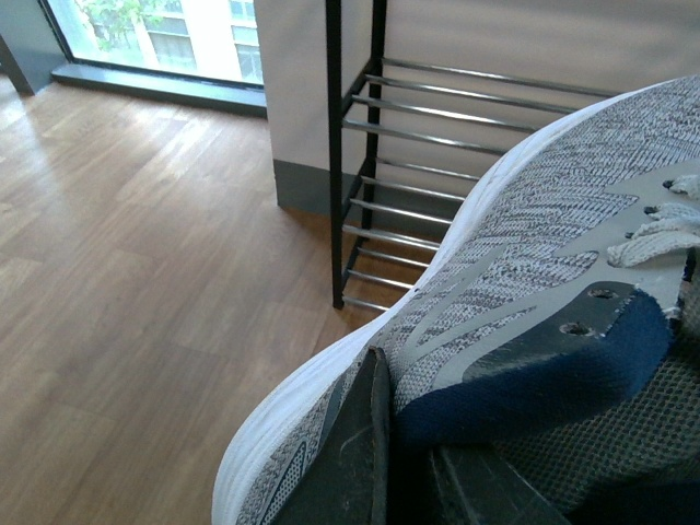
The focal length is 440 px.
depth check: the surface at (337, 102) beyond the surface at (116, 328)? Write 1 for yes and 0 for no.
0
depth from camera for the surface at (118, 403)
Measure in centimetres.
68.1cm.
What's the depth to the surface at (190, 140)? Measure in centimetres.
119.0cm.
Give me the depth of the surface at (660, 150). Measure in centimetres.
12.2cm.
